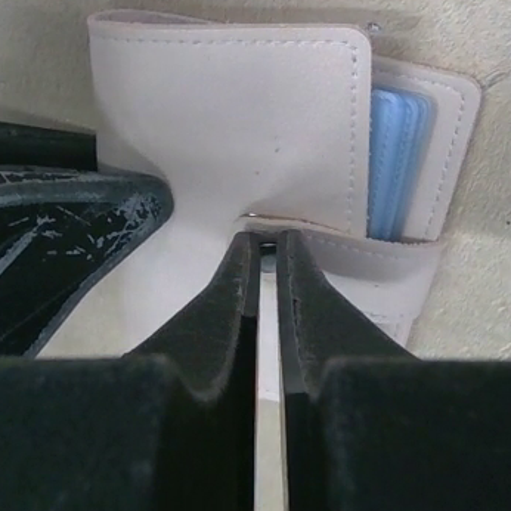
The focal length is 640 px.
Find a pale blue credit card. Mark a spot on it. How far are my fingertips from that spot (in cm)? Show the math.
Where the fingertips would meet: at (267, 243), depth ≈ 15.0 cm
Pale blue credit card: at (399, 107), depth ≈ 14.2 cm
Ahead = object depth − fingertip depth = 14.2 − 15.0 = -0.8 cm
Right of the fingertips ≈ 2.9 cm
Down from the fingertips ≈ -3.1 cm
Straight-line distance = √(ahead² + right² + down²) = √((-0.8)² + 2.9² + (-3.1)²) = 4.3 cm
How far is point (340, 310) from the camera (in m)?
0.095
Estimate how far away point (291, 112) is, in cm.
13.9
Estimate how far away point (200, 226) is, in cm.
16.2
